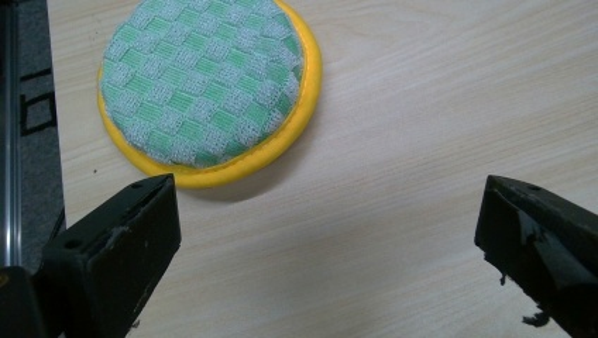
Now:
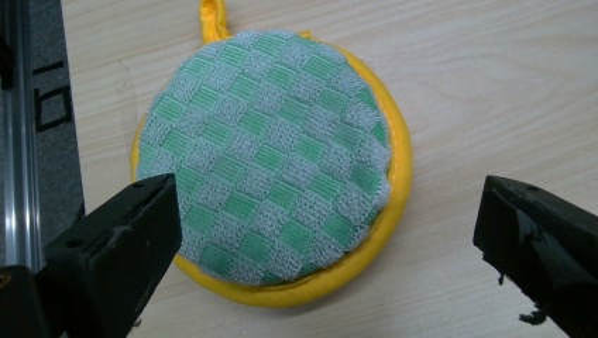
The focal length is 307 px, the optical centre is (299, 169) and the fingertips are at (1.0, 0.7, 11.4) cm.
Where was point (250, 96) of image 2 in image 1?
[193, 23]
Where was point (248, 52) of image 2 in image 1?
out of view
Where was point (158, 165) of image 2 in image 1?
[117, 74]
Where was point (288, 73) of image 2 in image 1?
[223, 6]
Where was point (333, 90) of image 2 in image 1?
[256, 15]
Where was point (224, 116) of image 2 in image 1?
[172, 38]
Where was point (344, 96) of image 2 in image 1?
[264, 18]
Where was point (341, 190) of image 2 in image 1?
[259, 86]
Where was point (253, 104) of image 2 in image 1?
[194, 29]
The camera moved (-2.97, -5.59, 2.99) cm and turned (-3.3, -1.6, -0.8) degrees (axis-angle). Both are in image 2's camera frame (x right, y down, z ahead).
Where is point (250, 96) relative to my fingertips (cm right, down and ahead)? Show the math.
Match in image 1: (193, 23)
Lens distortion: small
Without the rotation = (193, 23) rotated by (3.3, 1.6, 0.8) degrees = (202, 1)
Disparity in y = 1 − 96 = -95 px
Pixels from centre = 1 − 169 = -168 px
Depth = (focal length × move down − pixels from centre × move ahead) / disparity = (307 × (-5.59) − (-168) × 2.99) / (-95) = (-1716.13 − (-502.32)) / (-95) = -1213.81 / (-95) = 12.8 cm
Right of the camera = (x − centre x) × depth / focal length = (250 − 299) × 12.8 / 307 = -2.0 cm
Down from the camera = (y − centre y) × depth / focal length = (96 − 169) × 12.8 / 307 = -3.0 cm
From the fingertips = (right, down, depth) − fingertips = (-2.0, -3.0, 12.8) − (1.0, 0.7, 11.4) = (-3.0, -3.7, 1.4) cm
Between the fingers? no
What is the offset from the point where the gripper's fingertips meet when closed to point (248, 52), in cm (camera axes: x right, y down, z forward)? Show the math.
Match in image 1: out of view, so can't triangulate
Estimated depth ≈ 12.9 cm
Right of the camera = (x − centre x) × depth / focal length = (248 − 299) × 12.9 / 307 = -2.1 cm
Down from the camera = (y − centre y) × depth / focal length = (52 − 169) × 12.9 / 307 = -4.9 cm
From the fingertips = (right, down, depth) − fingertips = (-2.1, -4.9, 12.9) − (1.0, 0.7, 11.4) = (-3.1, -5.6, 1.5) cm
Between the fingers? no
